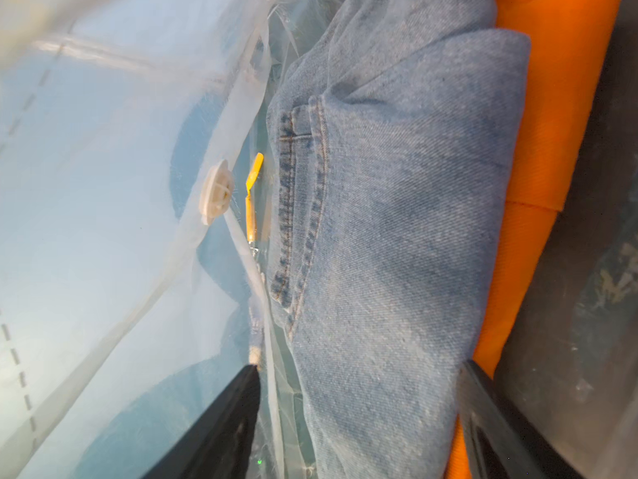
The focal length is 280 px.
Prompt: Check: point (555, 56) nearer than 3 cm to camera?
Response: no

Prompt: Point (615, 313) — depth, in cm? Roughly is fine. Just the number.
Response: 10

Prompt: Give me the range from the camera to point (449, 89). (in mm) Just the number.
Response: 89

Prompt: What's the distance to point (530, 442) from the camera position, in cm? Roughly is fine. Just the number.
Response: 6

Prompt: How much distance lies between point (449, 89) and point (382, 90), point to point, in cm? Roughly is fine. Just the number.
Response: 3

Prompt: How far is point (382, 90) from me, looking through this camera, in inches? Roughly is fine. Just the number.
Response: 5

